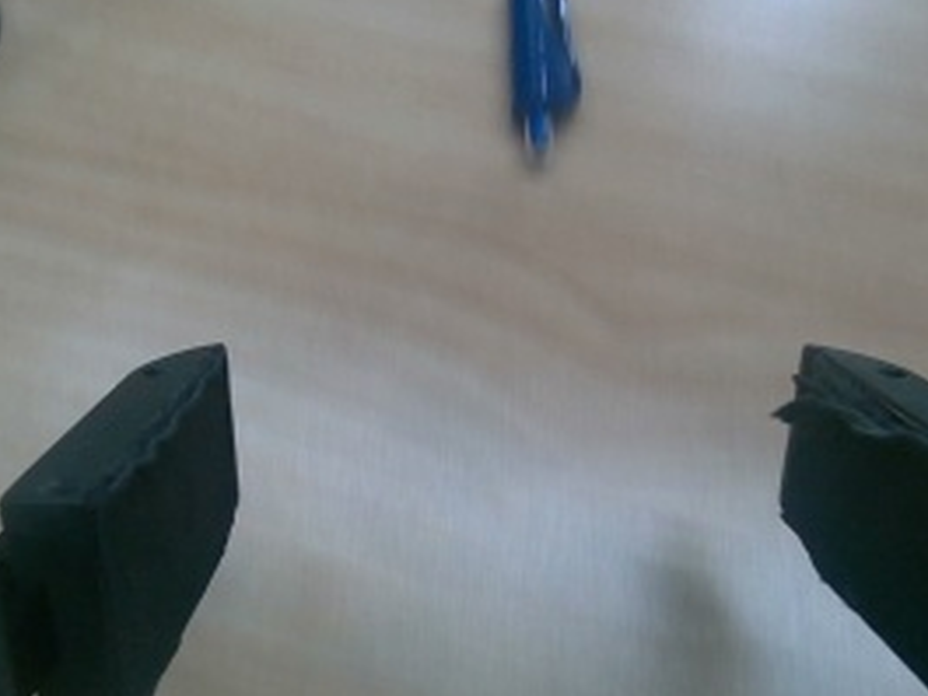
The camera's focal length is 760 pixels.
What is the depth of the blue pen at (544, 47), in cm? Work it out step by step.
True span ≈ 1.5 cm
Edge pixels: (509, 47), (572, 47)
Span in pixels = 572 - 509 = 63 px
Distance from the camera = focal length · true span / span in pixels = 760 · 1.5 / 63 = 18.1 cm
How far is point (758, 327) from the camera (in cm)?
14.5
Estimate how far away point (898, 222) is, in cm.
15.6
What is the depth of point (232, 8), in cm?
20.0
